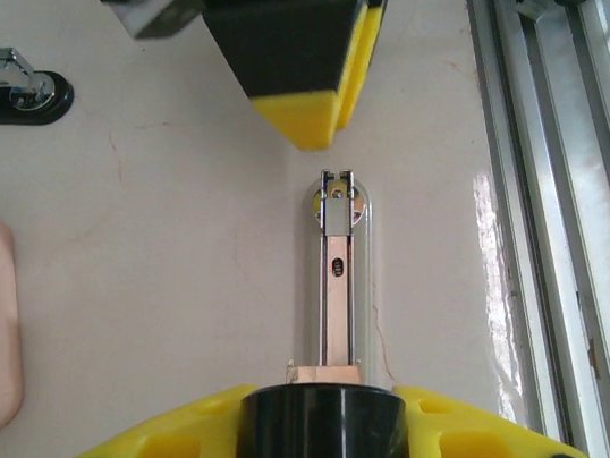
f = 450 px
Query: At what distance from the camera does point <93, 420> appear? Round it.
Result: approx. 0.22 m
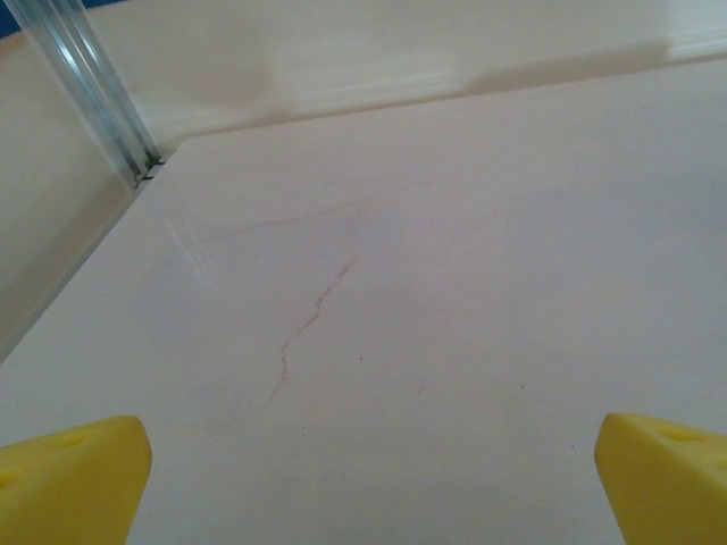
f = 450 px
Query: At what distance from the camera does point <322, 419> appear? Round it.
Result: approx. 0.20 m
